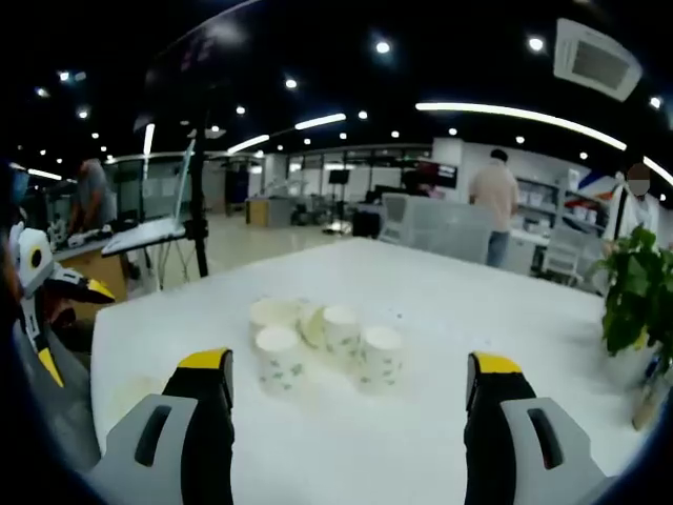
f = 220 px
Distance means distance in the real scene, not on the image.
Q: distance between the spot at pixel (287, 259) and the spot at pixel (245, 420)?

63.1 cm

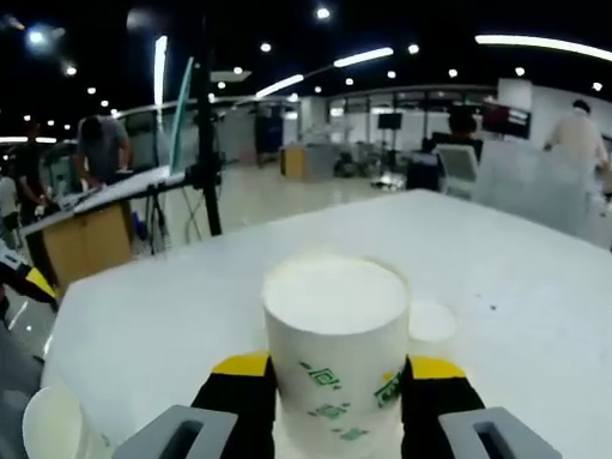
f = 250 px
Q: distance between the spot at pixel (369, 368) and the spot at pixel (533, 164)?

97.9 cm

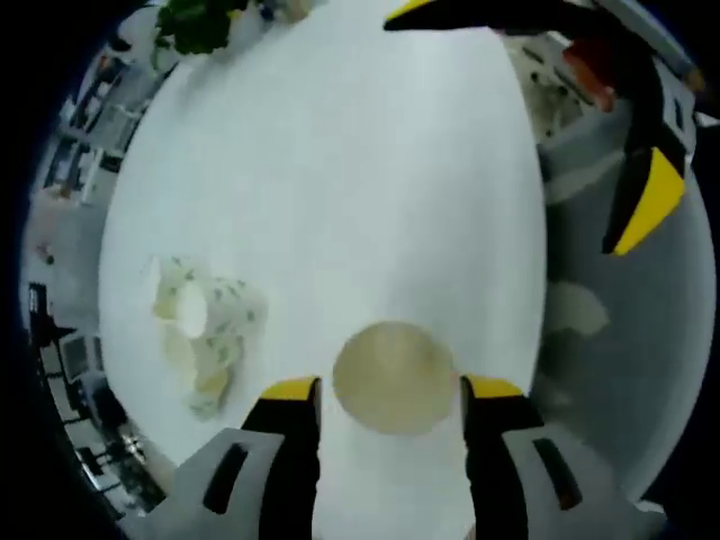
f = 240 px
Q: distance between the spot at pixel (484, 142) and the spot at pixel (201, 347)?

35.0 cm

